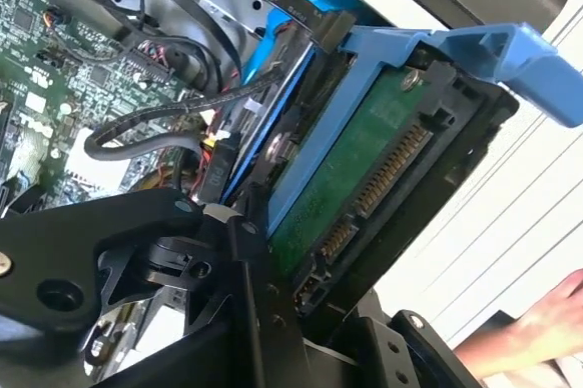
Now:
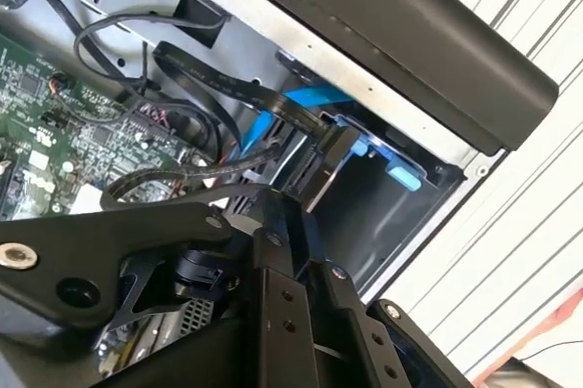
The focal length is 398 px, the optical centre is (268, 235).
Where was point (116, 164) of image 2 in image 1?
[115, 107]
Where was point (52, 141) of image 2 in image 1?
[49, 82]
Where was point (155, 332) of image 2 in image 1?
hidden
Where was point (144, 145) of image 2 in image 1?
[143, 86]
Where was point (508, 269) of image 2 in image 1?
[510, 219]
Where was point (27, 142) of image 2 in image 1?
[23, 83]
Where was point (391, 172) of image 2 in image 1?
hidden
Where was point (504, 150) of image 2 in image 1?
hidden
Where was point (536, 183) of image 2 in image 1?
[542, 128]
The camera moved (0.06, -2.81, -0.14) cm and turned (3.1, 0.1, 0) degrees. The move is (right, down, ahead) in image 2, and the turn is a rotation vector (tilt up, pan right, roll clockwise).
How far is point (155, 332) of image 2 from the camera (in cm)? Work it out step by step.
Match in image 1: hidden, so can't triangulate
Depth ≈ 30.9 cm
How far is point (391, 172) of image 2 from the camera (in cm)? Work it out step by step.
Match in image 1: hidden, so can't triangulate
Depth ≈ 17.8 cm
